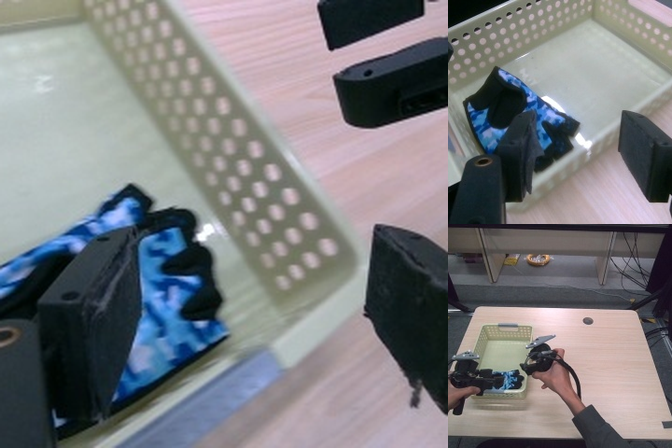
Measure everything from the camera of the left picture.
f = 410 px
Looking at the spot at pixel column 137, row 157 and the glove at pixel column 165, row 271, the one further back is the spot at pixel column 137, row 157.
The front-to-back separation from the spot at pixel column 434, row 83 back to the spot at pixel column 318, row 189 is 5.3 centimeters.
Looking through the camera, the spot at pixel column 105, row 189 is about 24.7 centimeters away.
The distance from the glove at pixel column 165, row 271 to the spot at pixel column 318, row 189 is 8.7 centimeters.
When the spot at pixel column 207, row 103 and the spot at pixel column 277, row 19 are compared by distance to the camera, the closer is the spot at pixel column 207, row 103.
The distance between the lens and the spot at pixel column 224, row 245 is 25.2 centimeters.
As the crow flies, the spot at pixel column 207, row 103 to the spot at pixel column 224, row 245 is 8.5 centimeters.
